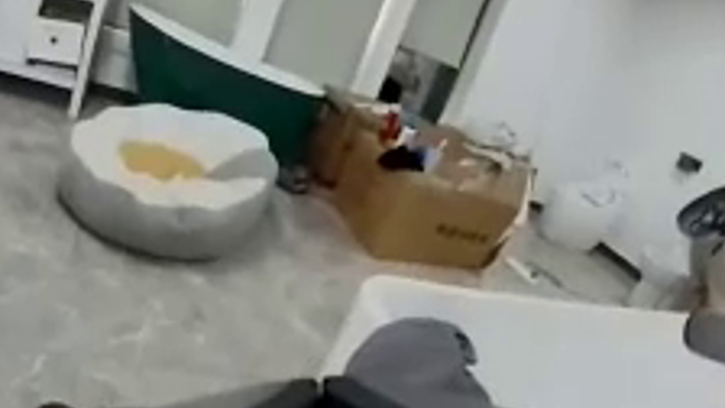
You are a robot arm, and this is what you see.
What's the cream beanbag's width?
0.77 m
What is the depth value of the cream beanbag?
1.76 m
